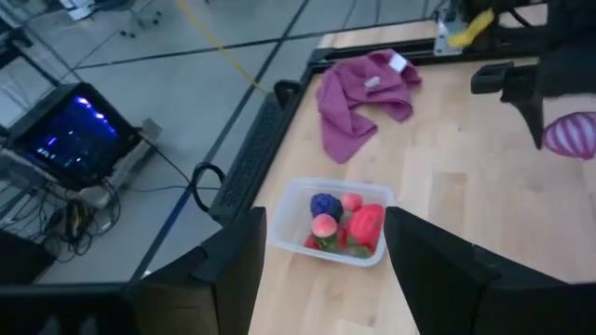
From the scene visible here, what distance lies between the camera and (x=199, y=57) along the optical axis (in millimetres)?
3251

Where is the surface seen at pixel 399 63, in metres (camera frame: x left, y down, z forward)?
(-0.199, -0.214, 0.599)

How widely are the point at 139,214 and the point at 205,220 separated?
1.847ft

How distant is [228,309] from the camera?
0.07 m

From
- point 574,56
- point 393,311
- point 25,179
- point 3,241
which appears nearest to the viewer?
point 574,56

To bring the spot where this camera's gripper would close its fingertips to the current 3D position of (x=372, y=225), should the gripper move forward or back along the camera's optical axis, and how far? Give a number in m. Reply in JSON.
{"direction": "forward", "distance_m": 0.305}

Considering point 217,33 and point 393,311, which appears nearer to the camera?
point 393,311

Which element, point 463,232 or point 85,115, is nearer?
point 463,232

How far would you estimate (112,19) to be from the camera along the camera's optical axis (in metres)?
4.61

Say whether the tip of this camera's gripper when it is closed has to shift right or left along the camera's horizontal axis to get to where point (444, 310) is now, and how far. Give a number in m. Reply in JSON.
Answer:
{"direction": "right", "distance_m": 0.024}

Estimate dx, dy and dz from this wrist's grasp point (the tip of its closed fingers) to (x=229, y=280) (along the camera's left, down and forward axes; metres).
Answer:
(0.026, 0.005, -0.043)

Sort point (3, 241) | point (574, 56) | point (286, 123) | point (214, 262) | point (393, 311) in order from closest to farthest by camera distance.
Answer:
point (214, 262), point (574, 56), point (393, 311), point (286, 123), point (3, 241)

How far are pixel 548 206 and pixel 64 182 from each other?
2.45 metres

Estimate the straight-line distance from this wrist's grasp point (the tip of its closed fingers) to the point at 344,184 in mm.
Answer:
353

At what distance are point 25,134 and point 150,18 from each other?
3.54m

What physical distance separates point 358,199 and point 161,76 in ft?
11.08

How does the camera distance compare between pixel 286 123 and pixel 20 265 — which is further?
pixel 20 265

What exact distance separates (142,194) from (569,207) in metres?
2.25

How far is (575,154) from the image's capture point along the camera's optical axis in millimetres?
307

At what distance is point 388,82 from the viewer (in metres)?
0.59

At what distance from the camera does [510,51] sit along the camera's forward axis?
1.864 feet

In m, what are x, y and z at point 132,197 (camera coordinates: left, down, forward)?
(1.187, 0.192, 2.118)

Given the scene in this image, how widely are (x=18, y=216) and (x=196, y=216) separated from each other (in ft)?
4.46

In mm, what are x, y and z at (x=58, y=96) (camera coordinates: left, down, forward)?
(1538, -472, 1891)

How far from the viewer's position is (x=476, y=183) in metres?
0.45

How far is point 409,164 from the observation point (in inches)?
19.92

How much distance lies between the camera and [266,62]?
8.958ft
